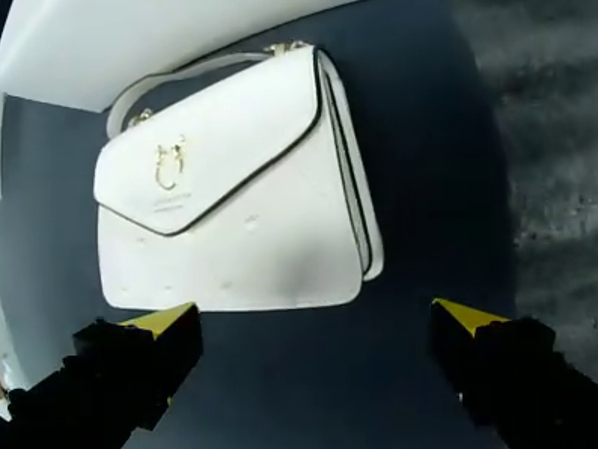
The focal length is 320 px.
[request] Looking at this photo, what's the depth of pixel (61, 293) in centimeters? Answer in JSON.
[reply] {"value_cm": 37.9}
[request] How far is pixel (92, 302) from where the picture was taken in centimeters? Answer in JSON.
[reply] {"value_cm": 33.4}
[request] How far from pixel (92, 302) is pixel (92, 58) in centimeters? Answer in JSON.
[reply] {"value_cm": 28.7}
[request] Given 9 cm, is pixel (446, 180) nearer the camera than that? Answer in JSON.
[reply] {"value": false}
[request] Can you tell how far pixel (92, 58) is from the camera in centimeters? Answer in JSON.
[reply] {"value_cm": 19.1}
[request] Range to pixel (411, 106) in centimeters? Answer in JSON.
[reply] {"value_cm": 17.4}
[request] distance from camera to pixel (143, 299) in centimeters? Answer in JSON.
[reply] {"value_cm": 19.3}
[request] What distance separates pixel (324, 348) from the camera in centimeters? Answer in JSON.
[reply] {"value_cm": 21.2}
